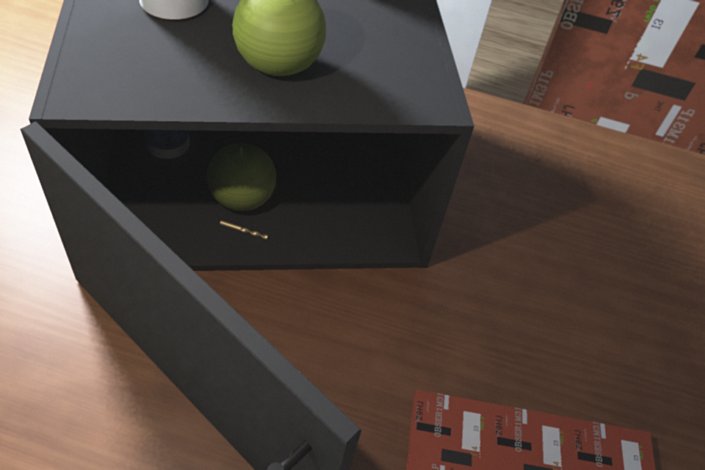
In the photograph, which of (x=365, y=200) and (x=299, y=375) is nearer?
(x=299, y=375)

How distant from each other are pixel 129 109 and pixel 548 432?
0.48 meters

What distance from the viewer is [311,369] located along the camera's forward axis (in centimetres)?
67.6

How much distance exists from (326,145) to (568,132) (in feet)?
1.14

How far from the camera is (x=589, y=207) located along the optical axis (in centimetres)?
85.9

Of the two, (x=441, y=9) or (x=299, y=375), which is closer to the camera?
(x=299, y=375)

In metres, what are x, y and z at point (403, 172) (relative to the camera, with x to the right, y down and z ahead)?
(0.064, -0.079, 0.845)

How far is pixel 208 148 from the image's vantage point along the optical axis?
32.98 inches

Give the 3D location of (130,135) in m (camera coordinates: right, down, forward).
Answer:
(-0.276, -0.124, 0.838)

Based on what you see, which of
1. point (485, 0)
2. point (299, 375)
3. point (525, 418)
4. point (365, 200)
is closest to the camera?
point (299, 375)

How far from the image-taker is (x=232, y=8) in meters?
0.68

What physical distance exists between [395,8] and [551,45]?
1080 millimetres

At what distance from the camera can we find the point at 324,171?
835mm

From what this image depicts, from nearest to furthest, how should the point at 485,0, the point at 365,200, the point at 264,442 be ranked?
the point at 264,442 → the point at 365,200 → the point at 485,0

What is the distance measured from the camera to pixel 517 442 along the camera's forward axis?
63.8cm

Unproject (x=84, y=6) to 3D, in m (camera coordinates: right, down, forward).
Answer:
(-0.258, -0.220, 0.650)

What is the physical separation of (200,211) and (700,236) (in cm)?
61.6

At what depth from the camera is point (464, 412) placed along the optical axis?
2.136ft

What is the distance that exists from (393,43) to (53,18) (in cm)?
58.4

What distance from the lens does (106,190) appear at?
51.1 cm

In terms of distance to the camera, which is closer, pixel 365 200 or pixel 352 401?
pixel 352 401

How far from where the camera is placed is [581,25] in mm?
1603

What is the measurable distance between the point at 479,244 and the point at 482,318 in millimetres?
103
